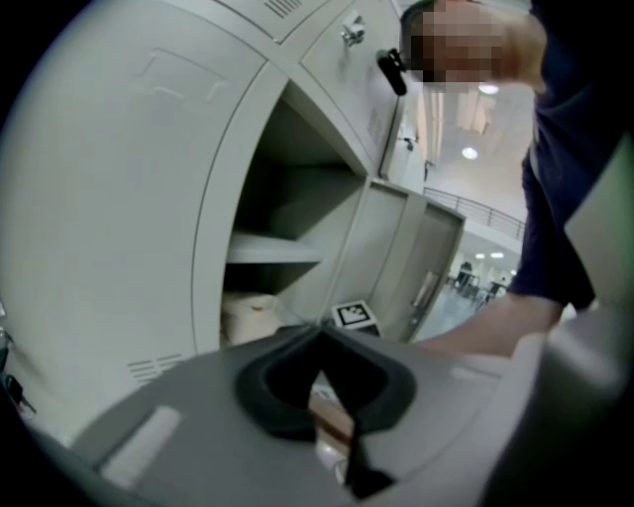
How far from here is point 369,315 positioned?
0.23 meters

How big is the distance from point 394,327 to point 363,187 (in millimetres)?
353

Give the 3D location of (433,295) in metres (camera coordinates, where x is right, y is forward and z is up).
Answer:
(0.274, 0.297, -0.101)

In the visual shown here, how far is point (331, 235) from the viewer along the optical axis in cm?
36.5

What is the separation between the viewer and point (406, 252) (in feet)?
0.97

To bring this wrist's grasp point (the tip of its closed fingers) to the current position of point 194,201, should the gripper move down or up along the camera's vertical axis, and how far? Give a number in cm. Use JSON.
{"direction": "up", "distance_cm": 9.4}

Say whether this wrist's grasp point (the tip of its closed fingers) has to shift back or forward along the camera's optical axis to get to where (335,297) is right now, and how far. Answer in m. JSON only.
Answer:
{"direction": "forward", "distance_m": 0.248}

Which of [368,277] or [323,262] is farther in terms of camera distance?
[323,262]

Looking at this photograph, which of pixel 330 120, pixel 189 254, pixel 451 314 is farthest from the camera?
pixel 451 314

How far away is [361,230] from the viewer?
325mm

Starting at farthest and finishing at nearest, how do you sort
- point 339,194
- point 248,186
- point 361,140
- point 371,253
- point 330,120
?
1. point 248,186
2. point 339,194
3. point 371,253
4. point 361,140
5. point 330,120

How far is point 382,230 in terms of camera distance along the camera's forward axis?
310mm

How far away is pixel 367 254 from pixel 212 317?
0.991 ft

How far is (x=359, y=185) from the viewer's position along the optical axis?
12.77 inches

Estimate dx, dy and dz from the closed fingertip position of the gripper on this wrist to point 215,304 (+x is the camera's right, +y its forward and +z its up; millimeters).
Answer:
(-116, 26, -1)

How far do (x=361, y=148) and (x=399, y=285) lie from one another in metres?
0.31

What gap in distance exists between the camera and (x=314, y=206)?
1.304 ft

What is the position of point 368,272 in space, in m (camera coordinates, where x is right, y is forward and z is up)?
(0.114, 0.329, -0.045)

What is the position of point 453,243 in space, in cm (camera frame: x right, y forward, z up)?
(31.4, 27.7, 2.4)

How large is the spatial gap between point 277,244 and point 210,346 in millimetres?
223

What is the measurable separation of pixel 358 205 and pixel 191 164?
0.30m

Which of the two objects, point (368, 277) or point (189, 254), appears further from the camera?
point (368, 277)

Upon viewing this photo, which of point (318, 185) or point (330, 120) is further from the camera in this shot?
point (318, 185)

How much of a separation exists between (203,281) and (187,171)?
0.10 meters

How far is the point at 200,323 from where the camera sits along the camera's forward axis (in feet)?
0.41

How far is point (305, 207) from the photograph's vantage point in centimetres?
41.5

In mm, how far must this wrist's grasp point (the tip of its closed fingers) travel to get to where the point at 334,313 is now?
155
